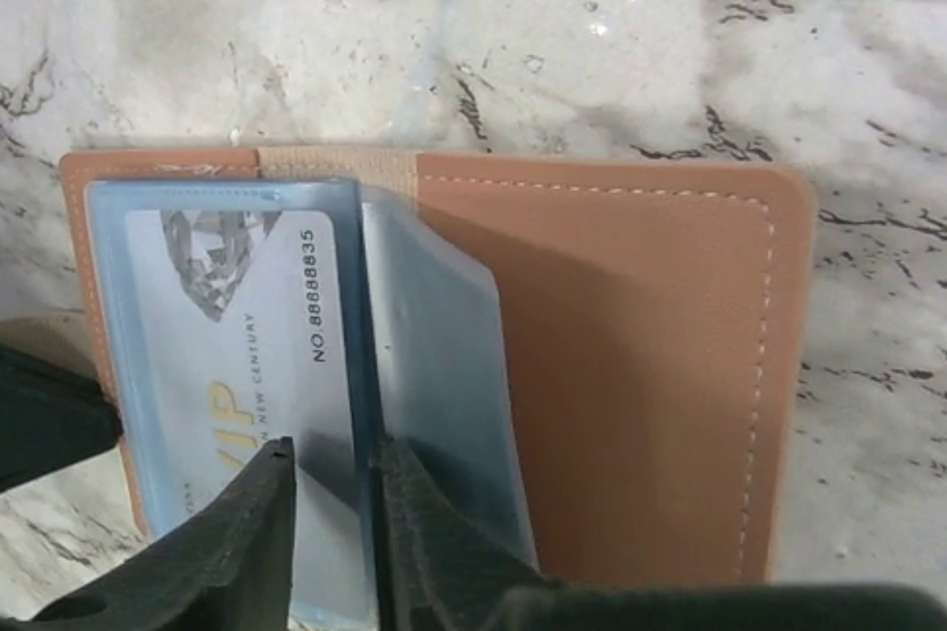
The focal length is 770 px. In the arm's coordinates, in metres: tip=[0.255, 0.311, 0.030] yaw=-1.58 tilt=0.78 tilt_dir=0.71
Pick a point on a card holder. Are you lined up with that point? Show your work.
Card holder: pixel (651, 280)
Spot straight below the gripper: (341, 457)
Gap right in the picture ≈ 0.054 m
Gap up in the picture ≈ 0.038 m
Picture right, in the arm's axes = (cos(yaw), sin(yaw)) = (cos(-1.58), sin(-1.58)) = (-0.009, -1.000)
Picture up, in the arm's axes = (-sin(yaw), cos(yaw)) = (1.000, -0.009)
Move = gap right × picture right + gap up × picture up = 0.054 × (-0.009, -1.000) + 0.038 × (1.000, -0.009) = (0.038, -0.054) m
Target = tip + move = (0.255, 0.311) + (0.038, -0.054) = (0.293, 0.257) m
Length of the move = √(0.038² + (-0.054)²) = 0.066 m
Lined up (within 0.02 m)? 0.066 ≥ 0.02, so no
